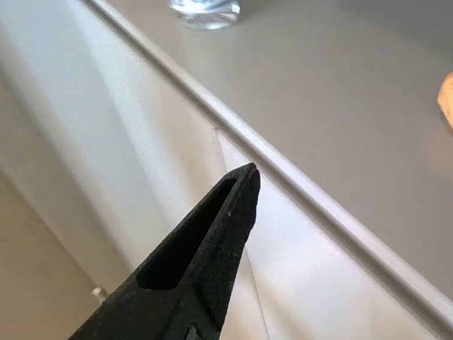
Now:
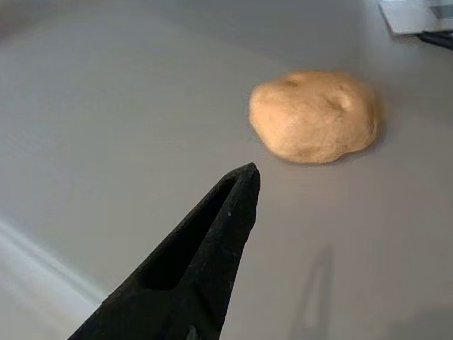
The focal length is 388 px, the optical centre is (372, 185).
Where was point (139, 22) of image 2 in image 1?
[337, 13]
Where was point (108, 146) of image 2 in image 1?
[327, 103]
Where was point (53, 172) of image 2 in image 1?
[293, 115]
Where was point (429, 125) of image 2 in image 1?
out of view
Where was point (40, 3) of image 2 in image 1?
out of view
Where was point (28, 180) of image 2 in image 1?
[278, 117]
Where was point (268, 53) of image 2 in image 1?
[439, 50]
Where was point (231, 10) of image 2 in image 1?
[406, 11]
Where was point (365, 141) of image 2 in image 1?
out of view
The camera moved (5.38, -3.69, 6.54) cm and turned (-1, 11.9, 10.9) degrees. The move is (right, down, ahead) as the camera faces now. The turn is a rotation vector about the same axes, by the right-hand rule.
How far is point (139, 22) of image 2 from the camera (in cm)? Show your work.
Match in image 1: (337, 13)
Lens distortion: small
With the camera's turn undone = (337, 13) rotated by (1, -11.9, -10.9) degrees = (218, 14)
Shift in x = 218 - 139 = 79 px
Pixels from centre = 218 - 372 = -154 px
Depth = (focal length * move right - pixels from centre * move ahead) / shift = (388 * 5.38 - (-154) * 6.54) / 79 = (2087.44 - (-1007.16)) / 79 = 3094.6 / 79 = 39.2 cm
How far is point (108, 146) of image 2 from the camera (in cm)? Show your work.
Match in image 1: (327, 103)
Lens distortion: small
With the camera's turn undone = (327, 103) rotated by (1, -11.9, -10.9) degrees = (226, 110)
Shift in x = 226 - 108 = 118 px
Pixels from centre = 226 - 372 = -146 px
Depth = (focal length * move right - pixels from centre * move ahead) / shift = (388 * 5.38 - (-146) * 6.54) / 118 = (2087.44 - (-954.84)) / 118 = 3042.28 / 118 = 25.8 cm
